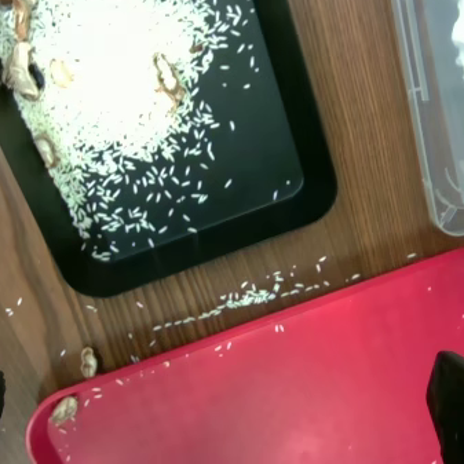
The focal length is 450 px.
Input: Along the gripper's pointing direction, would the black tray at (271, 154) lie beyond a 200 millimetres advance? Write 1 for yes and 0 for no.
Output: 1
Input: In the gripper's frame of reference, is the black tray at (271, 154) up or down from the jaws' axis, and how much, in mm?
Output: 28 millimetres down
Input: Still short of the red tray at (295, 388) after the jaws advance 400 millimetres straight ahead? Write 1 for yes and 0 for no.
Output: 0
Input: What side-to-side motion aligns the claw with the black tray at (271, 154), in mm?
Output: 40 millimetres to the right
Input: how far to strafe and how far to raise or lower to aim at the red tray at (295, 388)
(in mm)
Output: 67 millimetres to the right, 221 millimetres down
